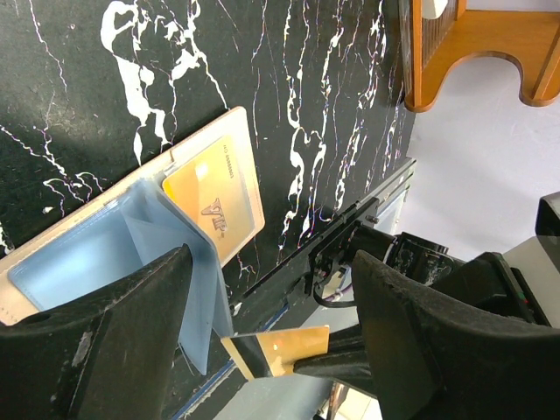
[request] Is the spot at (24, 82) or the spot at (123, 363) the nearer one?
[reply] The spot at (123, 363).
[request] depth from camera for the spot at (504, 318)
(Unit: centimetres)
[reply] 7.6 cm.
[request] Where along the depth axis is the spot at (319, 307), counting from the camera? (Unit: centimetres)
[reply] 49.3 cm.
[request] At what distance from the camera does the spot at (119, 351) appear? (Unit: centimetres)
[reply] 8.2 cm.
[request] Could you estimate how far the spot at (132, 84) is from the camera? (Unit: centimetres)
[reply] 15.4 cm.
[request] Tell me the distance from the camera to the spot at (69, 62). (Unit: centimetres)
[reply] 13.0 cm.
